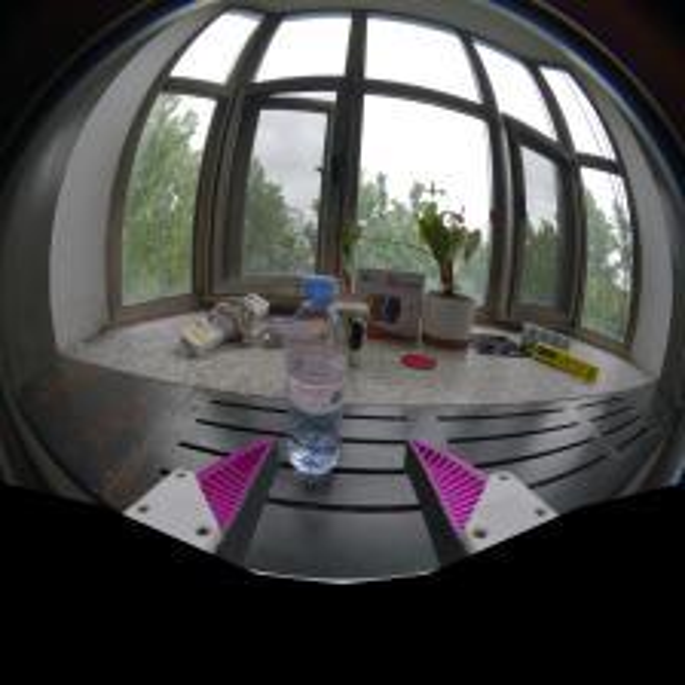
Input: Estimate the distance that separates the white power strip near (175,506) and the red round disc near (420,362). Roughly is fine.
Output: 0.62 metres
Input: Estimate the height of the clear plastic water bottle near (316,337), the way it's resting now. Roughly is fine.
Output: 0.21 metres
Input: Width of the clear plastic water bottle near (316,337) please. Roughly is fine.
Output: 0.05 metres
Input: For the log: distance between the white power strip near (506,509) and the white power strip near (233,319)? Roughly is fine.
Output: 0.71 metres
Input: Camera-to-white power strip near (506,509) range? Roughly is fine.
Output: 0.07 metres
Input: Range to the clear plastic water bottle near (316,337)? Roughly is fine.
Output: 0.23 metres
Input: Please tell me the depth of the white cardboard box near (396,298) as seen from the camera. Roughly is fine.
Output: 0.79 metres
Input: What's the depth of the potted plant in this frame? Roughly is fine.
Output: 0.67 metres
